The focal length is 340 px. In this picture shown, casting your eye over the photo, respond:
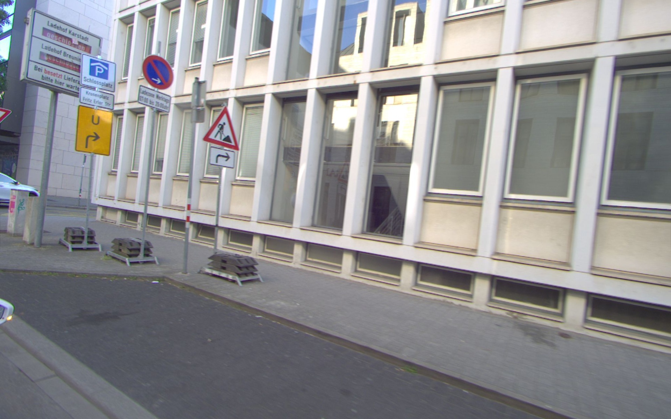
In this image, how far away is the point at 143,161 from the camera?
11025 millimetres

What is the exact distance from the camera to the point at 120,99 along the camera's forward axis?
12.4 meters

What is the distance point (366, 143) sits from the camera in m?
7.04

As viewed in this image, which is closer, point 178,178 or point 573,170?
point 573,170

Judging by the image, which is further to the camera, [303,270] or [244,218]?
[244,218]

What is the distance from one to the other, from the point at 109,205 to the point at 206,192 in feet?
15.5

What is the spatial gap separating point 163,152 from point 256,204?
4469 mm

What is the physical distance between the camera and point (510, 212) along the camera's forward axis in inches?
225

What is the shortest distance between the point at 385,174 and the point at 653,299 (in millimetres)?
5491

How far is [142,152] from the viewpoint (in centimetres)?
1099

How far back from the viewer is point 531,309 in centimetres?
548

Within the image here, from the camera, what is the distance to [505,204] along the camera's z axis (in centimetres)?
569

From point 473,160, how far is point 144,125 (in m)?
10.0

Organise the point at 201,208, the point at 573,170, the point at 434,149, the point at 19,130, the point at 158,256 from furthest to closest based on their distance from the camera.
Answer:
the point at 19,130 → the point at 201,208 → the point at 158,256 → the point at 434,149 → the point at 573,170

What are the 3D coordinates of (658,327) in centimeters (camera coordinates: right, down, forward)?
(446, 145, 478)

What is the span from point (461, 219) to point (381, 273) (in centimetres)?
183

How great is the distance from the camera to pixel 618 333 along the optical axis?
15.7 ft

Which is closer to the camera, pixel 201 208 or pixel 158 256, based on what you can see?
pixel 158 256

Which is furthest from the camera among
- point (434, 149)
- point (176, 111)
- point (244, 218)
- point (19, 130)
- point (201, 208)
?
point (19, 130)

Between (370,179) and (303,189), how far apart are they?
4.90ft

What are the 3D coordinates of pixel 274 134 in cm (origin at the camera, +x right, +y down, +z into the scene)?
(-154, -199, 845)

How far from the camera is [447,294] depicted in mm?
6100

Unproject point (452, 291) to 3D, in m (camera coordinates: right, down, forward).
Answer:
(2.07, 1.25, 6.17)
